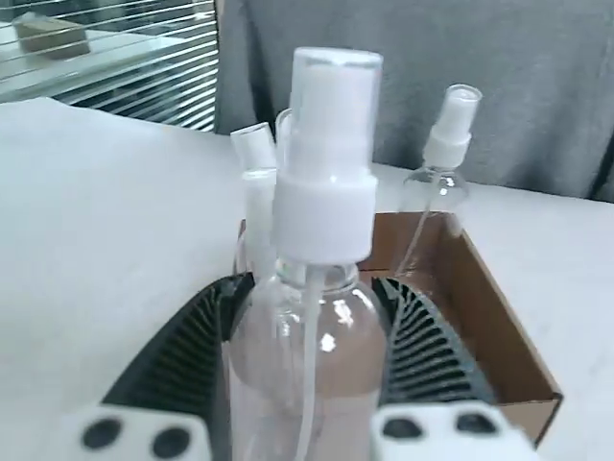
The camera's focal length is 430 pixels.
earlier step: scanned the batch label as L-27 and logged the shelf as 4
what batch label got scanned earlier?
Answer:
batch label L-27
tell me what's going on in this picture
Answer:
a gripper with black ribbed fingers is around a clear spray bottle with a white top, with more bottles and an open brown box behind it on a white surface.
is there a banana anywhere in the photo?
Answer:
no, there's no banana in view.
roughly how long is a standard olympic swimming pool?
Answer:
it's 50 meters long.
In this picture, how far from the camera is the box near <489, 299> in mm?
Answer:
About 265 millimeters
